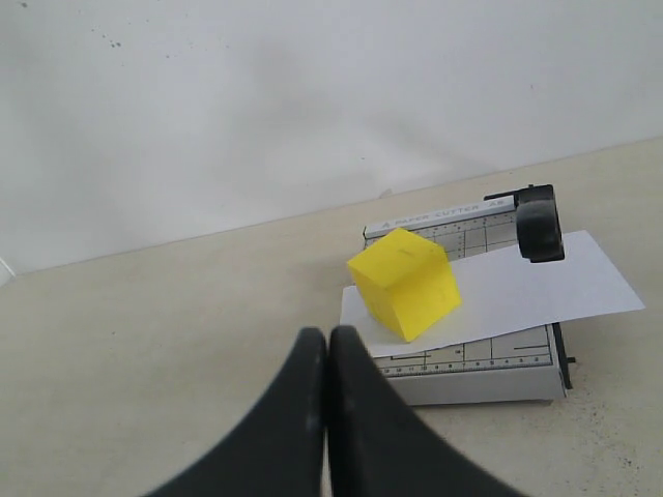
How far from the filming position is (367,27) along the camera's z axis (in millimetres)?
601

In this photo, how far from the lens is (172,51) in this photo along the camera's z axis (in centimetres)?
68.1

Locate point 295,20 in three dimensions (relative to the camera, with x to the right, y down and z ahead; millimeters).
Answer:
(-41, -249, 616)

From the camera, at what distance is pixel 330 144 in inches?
27.76

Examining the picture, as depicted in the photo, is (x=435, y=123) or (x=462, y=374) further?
(x=435, y=123)

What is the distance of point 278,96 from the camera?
2.238 feet

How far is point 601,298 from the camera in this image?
0.38 metres

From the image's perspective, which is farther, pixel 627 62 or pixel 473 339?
pixel 627 62

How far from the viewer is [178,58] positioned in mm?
685

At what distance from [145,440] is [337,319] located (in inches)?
8.66

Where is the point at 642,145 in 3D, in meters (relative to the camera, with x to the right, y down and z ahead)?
(0.358, -0.093, 0.590)

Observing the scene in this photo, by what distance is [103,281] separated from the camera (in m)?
0.88

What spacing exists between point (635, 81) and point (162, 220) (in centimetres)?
70.9

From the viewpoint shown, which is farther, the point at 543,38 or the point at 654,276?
the point at 543,38

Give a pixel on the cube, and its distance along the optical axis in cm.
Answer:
(406, 283), 39.3 cm

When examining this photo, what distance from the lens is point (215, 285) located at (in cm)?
71.0

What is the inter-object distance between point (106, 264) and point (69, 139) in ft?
0.80

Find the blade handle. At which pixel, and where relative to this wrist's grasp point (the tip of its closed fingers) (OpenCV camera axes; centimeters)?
(539, 222), offset (9.6, -3.4, 11.3)

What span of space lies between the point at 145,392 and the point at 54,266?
58.4cm
